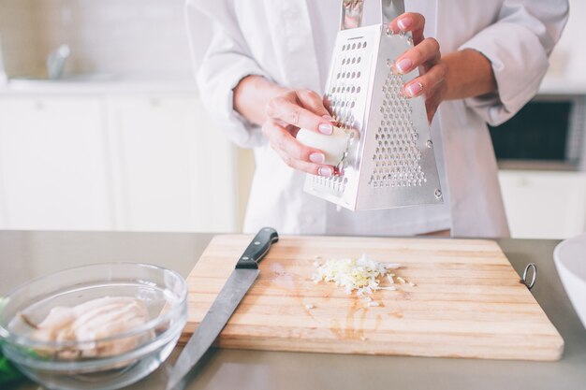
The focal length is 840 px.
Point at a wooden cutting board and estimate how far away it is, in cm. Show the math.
Pixel: (402, 319)
Edge pixels: (189, 288), (546, 316)
Size in pixels = √((546 - 189)² + (316 - 288)²) = 358 px
Actual size ≈ 35.0 cm
Depth = focal length · actual size / size in pixels = 840 · 35.0 / 358 = 82.1 cm
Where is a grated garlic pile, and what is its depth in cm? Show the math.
Pixel: (354, 274)
Edge pixels: (314, 274), (400, 266)
Size in pixels = √((400 - 314)² + (274 - 266)²) = 86 px
Actual size ≈ 9.0 cm
Depth = focal length · actual size / size in pixels = 840 · 9.0 / 86 = 87.9 cm
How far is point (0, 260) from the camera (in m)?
0.98
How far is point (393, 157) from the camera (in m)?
0.86
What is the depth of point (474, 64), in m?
1.03
